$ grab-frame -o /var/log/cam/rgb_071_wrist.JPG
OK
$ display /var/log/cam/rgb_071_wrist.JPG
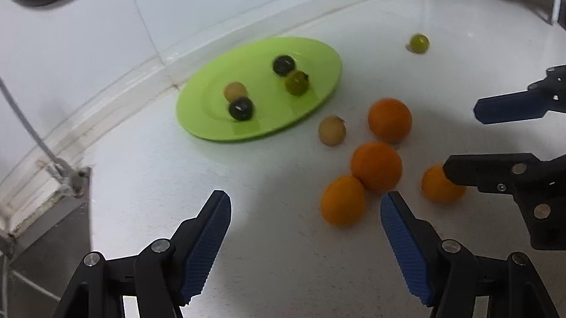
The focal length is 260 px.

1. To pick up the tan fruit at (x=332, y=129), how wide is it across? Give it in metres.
0.025
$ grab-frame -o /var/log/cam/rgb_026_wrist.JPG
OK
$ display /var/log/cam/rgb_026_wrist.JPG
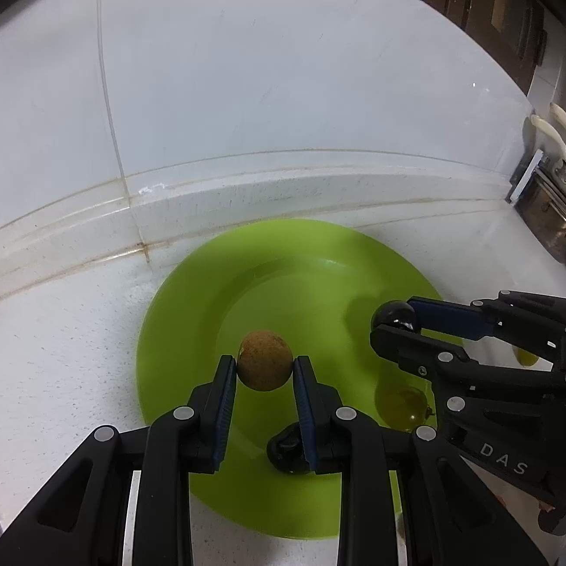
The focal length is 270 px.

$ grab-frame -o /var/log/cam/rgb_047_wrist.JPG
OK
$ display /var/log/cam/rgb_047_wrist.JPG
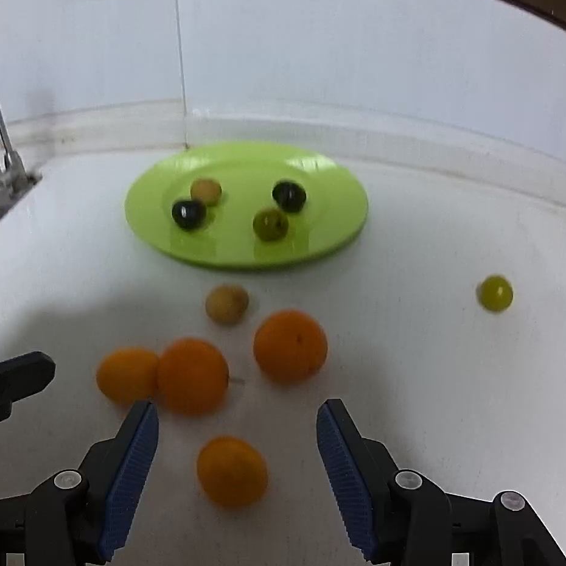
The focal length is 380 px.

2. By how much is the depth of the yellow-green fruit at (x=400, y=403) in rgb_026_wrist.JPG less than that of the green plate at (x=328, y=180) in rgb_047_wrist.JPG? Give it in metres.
0.222
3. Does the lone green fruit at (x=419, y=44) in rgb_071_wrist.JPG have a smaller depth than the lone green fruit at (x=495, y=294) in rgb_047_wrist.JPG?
no
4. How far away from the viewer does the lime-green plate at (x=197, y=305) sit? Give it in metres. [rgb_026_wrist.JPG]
0.165
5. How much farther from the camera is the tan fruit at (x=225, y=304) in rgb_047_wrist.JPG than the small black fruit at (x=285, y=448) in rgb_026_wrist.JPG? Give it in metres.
0.119
